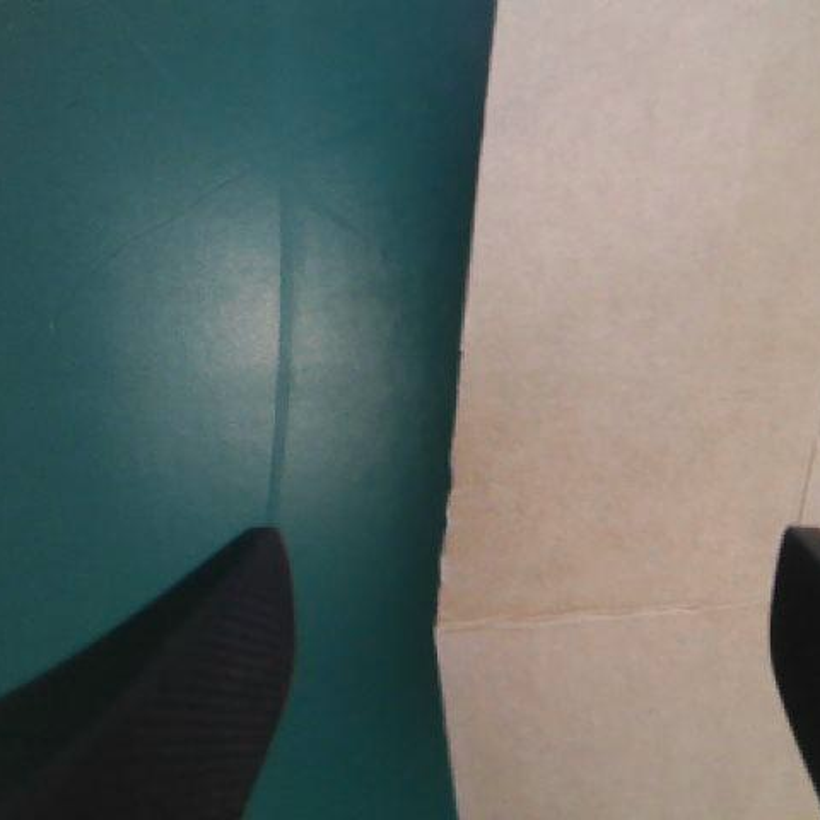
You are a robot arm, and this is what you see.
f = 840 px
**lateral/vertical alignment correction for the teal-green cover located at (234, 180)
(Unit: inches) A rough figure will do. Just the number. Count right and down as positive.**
[-3, -2]

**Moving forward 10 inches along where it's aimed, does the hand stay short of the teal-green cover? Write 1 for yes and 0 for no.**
0

